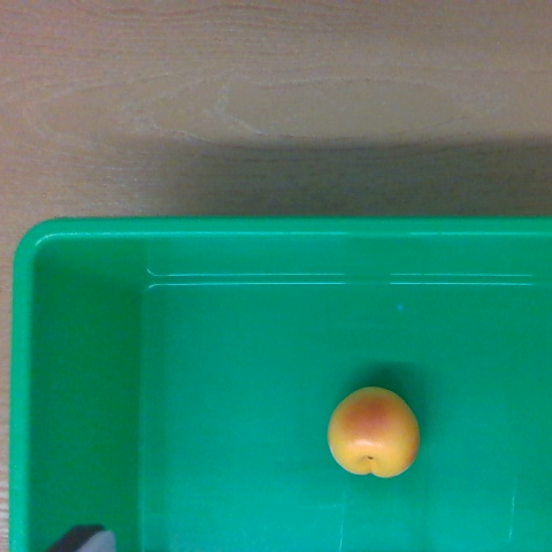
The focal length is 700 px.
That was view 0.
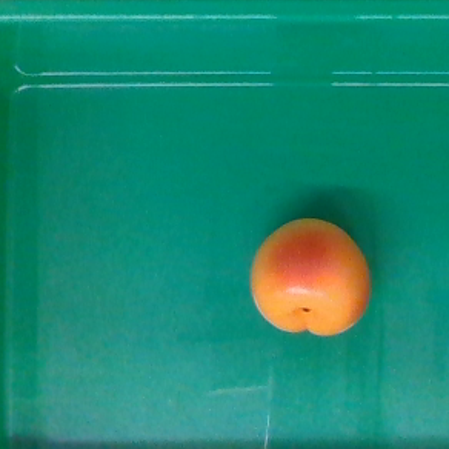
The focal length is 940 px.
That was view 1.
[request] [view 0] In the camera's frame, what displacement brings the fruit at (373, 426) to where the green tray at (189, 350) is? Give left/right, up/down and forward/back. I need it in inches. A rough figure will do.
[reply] 5 left, 2 up, 2 forward
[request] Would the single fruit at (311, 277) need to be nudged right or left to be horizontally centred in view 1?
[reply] left
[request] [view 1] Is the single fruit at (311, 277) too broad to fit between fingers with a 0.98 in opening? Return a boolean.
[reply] True
